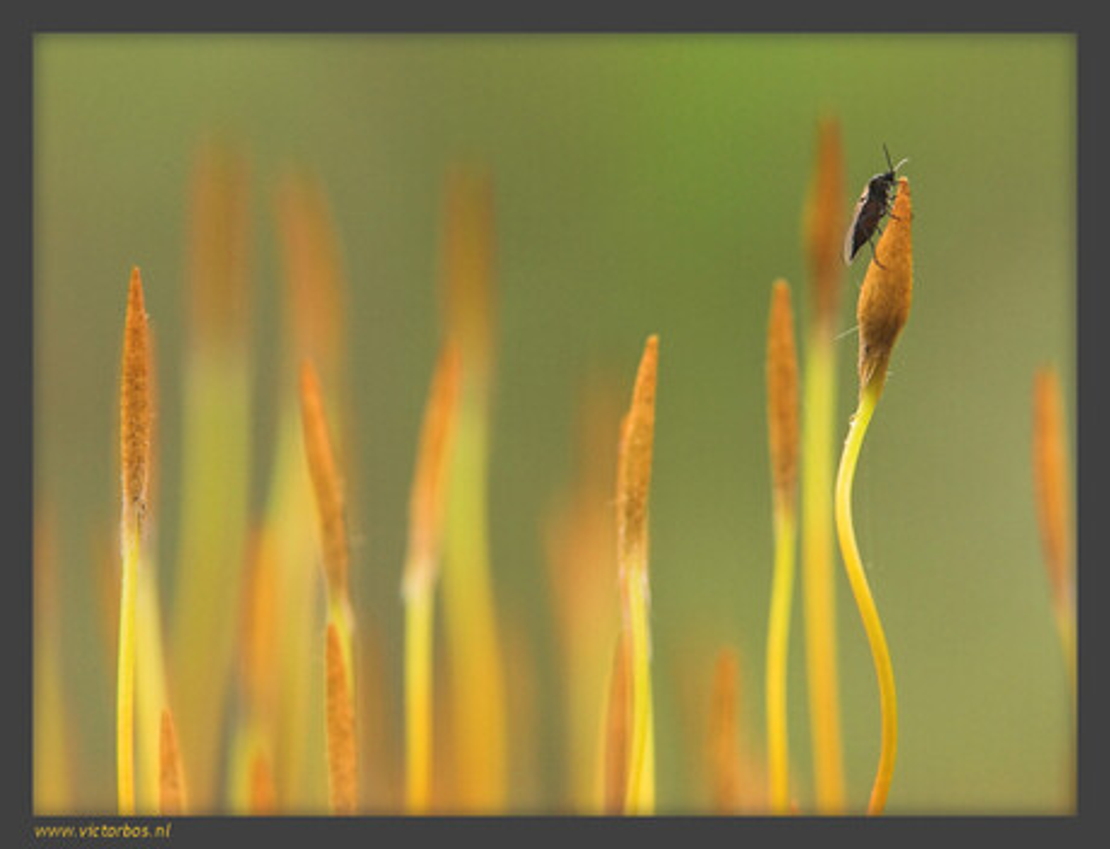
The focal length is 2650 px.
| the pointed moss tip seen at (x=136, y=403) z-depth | 2.0 in |
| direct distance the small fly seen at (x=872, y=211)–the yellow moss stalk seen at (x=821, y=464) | 0.3 in |
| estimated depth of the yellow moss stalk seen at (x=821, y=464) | 2.3 in |
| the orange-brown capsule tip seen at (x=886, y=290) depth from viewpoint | 1.9 in |
